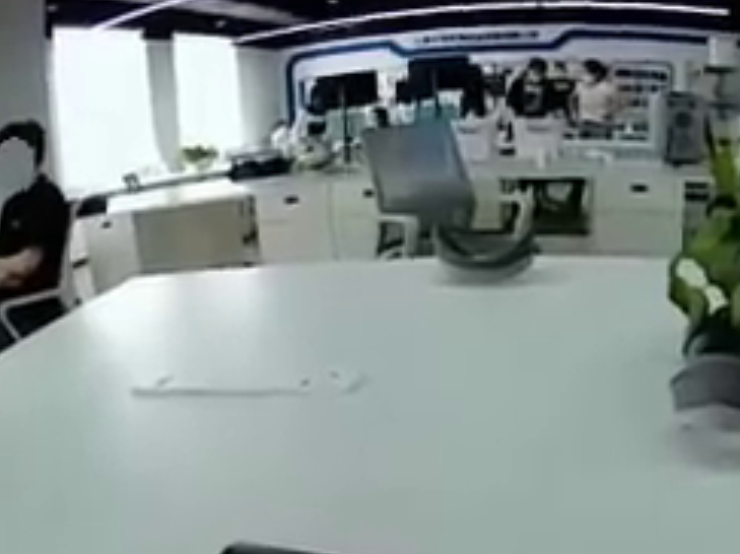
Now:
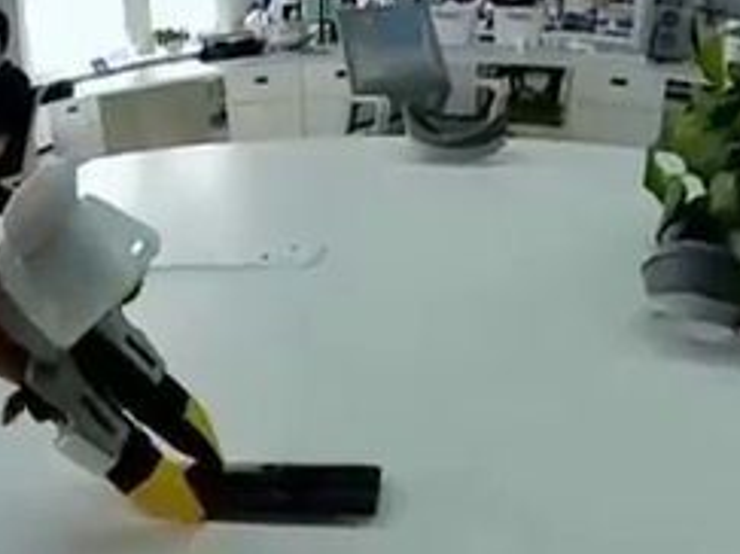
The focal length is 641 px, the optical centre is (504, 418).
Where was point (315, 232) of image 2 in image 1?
[353, 358]
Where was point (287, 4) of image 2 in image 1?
[313, 122]
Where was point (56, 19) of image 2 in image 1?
[87, 135]
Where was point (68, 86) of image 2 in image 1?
[101, 201]
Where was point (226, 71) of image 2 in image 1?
[256, 190]
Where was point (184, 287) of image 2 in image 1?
[225, 413]
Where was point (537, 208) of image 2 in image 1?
[567, 327]
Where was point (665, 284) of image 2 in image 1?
[693, 398]
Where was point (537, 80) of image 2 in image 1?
[560, 191]
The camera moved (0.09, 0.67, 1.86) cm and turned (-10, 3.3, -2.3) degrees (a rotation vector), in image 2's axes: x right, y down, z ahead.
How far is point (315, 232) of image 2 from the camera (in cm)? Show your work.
In image 1: (353, 358)
Lens distortion: too large to triangulate
Depth by eye ~ 68.7 cm
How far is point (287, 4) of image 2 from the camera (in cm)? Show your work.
In image 1: (313, 122)
Lens distortion: too large to triangulate
Depth by eye ~ 456.4 cm
